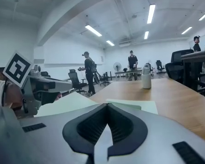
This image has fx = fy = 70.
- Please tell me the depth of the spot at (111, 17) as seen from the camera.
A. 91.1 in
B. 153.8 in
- A.
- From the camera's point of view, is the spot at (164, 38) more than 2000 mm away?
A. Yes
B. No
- A.
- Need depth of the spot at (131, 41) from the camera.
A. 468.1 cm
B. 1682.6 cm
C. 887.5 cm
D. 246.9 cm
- A.
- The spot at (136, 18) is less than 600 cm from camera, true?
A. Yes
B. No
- A.
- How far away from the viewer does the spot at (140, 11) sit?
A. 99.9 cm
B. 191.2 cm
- B.
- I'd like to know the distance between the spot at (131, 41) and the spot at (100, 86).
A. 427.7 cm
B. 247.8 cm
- A.
